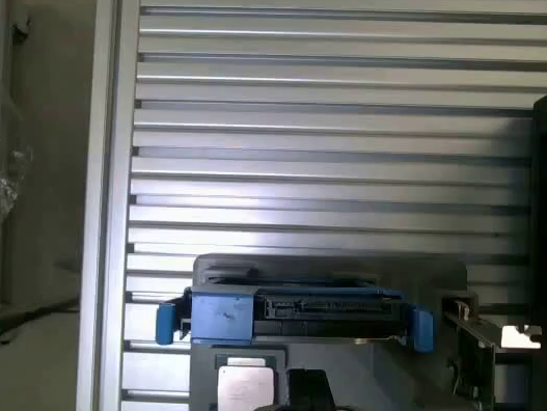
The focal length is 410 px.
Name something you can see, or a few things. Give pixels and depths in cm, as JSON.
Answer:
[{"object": "disk", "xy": [296, 314], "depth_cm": 16.9}]

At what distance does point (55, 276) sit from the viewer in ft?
3.912

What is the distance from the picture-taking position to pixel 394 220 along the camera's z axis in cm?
32.7

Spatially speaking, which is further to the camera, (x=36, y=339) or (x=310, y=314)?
(x=36, y=339)

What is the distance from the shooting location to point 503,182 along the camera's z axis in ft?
1.073

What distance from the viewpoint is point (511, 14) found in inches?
13.35

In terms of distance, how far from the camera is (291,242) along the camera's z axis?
327 mm

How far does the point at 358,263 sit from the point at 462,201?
97mm

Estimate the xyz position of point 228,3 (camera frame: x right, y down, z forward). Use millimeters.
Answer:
(-37, -169, 349)

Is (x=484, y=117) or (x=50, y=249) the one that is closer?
(x=484, y=117)

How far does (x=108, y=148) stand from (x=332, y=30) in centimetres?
21.1

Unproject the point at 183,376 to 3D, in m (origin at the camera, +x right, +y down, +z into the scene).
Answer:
(-0.072, 0.137, 0.320)

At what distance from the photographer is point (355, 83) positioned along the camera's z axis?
0.338 meters

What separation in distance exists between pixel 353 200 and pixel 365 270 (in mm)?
56

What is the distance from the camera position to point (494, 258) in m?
0.322

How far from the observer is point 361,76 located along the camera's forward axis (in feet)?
1.110

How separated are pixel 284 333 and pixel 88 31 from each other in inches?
53.91
